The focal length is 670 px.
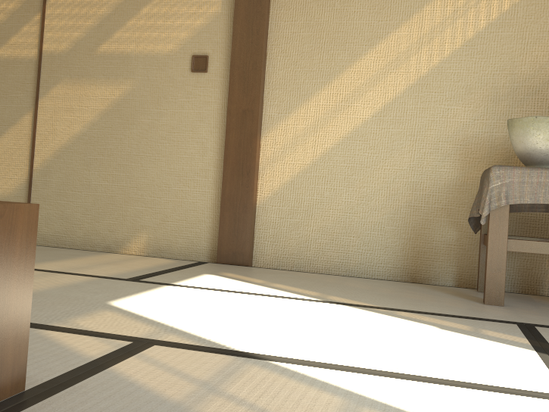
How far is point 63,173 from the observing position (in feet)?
13.4

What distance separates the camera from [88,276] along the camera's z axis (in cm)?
286

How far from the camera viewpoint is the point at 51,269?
9.80 feet

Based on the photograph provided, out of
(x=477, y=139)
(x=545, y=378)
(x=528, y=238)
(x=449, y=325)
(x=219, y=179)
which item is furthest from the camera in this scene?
(x=219, y=179)

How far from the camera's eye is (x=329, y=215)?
3715 millimetres

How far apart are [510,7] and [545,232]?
1174mm

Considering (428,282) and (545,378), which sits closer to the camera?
(545,378)

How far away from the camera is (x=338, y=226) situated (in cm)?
370

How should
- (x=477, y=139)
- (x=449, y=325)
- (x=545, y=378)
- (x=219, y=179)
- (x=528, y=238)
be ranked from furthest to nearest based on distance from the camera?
(x=219, y=179) > (x=477, y=139) > (x=528, y=238) > (x=449, y=325) > (x=545, y=378)

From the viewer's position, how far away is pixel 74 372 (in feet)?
4.60

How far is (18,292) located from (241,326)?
0.92m

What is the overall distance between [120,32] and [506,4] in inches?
86.7

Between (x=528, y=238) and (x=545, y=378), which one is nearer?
(x=545, y=378)

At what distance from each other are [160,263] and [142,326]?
5.48ft

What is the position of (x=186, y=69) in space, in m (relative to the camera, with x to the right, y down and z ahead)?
(-0.52, -0.81, 3.91)

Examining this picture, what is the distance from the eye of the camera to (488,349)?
6.47ft

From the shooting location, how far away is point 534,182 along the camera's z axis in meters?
2.85

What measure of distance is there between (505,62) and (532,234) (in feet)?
2.93

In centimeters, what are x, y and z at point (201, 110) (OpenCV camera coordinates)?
(-43, -56, 389)

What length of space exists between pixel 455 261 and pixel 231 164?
131 cm

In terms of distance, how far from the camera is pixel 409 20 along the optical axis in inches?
142

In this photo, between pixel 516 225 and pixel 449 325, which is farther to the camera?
pixel 516 225

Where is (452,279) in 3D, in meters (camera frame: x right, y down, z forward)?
(0.92, 0.38, 3.57)
